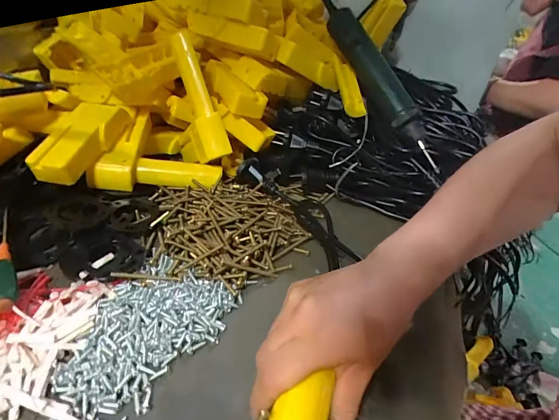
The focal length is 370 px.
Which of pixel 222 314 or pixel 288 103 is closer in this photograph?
pixel 222 314

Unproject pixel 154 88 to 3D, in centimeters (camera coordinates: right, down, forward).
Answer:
(-14.3, -14.0, 42.1)

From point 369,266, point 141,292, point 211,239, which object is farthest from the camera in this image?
point 211,239

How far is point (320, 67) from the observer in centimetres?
48.8

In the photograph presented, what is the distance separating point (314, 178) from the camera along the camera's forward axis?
0.449 metres

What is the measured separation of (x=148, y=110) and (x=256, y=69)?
0.145 m

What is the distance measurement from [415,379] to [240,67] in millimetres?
386

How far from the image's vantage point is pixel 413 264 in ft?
0.829

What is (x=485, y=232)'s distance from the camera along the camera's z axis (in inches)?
10.77

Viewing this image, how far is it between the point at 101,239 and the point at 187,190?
0.105 metres

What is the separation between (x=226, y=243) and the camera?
348 mm

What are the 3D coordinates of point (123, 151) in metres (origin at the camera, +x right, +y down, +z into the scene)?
(-0.172, -0.065, 0.404)

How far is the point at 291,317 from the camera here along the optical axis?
22.8 centimetres

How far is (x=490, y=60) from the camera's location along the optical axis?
929 millimetres

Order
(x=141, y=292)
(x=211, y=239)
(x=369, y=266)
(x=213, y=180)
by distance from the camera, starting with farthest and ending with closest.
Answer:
(x=213, y=180) > (x=211, y=239) > (x=141, y=292) > (x=369, y=266)

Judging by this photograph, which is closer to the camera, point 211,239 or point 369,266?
point 369,266

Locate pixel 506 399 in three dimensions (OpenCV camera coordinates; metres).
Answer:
(0.623, 0.520, 1.007)

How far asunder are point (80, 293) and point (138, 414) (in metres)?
0.110

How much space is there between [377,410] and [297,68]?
430mm

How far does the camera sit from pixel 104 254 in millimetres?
335

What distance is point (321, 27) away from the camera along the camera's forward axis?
0.458 m

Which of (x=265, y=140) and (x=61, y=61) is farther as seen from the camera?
(x=61, y=61)

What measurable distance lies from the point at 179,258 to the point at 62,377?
12.5 centimetres
